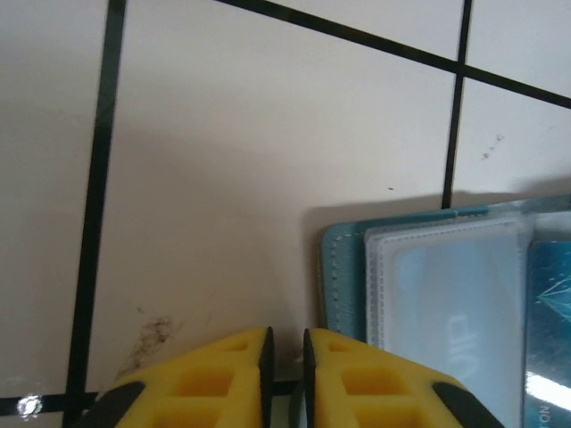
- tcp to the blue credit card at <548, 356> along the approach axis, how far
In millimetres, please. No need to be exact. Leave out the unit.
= 12
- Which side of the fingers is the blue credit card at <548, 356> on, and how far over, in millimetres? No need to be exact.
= 83 to the right
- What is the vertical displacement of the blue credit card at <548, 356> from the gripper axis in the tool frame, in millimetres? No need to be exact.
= 18 down
